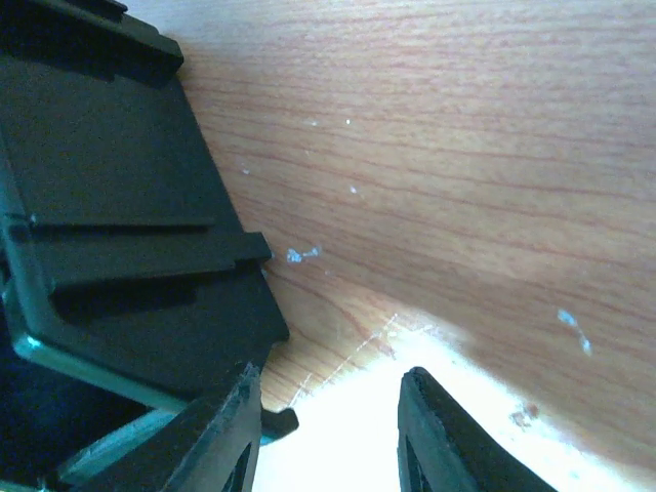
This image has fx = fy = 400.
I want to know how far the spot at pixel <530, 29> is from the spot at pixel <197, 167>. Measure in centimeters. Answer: 11.0 centimeters
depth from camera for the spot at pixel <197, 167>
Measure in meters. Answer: 0.145 meters
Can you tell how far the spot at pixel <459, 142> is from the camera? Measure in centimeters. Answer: 10.4 centimeters
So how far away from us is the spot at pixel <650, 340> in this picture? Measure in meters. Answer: 0.083 meters
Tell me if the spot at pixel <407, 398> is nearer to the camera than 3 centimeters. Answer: no
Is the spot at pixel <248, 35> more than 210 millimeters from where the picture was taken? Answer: no
